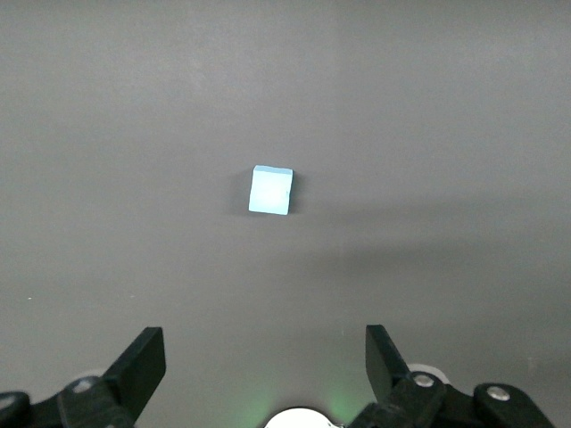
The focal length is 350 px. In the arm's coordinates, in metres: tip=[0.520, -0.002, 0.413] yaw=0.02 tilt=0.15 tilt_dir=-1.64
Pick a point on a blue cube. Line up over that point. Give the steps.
Blue cube: pixel (270, 190)
Going straight down, the gripper lands at: (284, 201)
Error right in the image ≈ -0.020 m
Error up in the image ≈ 0.016 m
Image right, in the arm's axes = (cos(yaw), sin(yaw)) = (cos(0.02), sin(0.02)) = (1.000, 0.020)
Image up, in the arm's axes = (-sin(yaw), cos(yaw)) = (-0.020, 1.000)
Move = error right · image right + error up · image up = -0.020 · (1.000, 0.020) + 0.016 · (-0.020, 1.000) = (-0.020, 0.016) m
Goal = tip + move = (0.520, -0.002) + (-0.020, 0.016) = (0.500, 0.014) m
Length of the move = √((-0.020)² + 0.016²) = 0.026 m
Lined up to begin with (within 0.02 m)? 0.026 ≥ 0.02, so no
